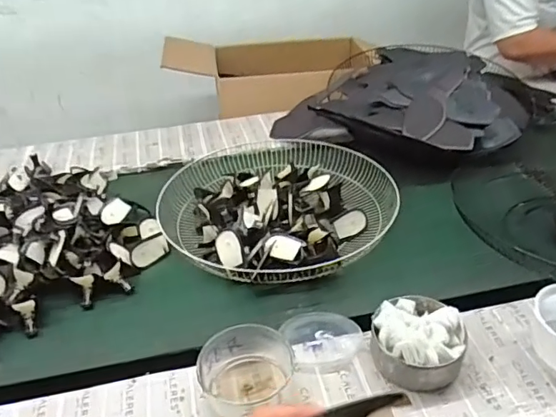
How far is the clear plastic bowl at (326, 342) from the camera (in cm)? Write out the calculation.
Opposite edges: (280, 332), (362, 332)
Actual size ≈ 11.7 cm
Apparent size = 362 - 280 = 82 px
Focal length ≈ 510 px
Depth = focal length * actual size / apparent size = 510 * 11.7 / 82 = 72.8 cm
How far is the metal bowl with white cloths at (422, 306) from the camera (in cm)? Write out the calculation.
Opposite edges: (370, 343), (467, 343)
Actual size ≈ 12.7 cm
Apparent size = 467 - 370 = 97 px
Depth = focal length * actual size / apparent size = 510 * 12.7 / 97 = 66.8 cm
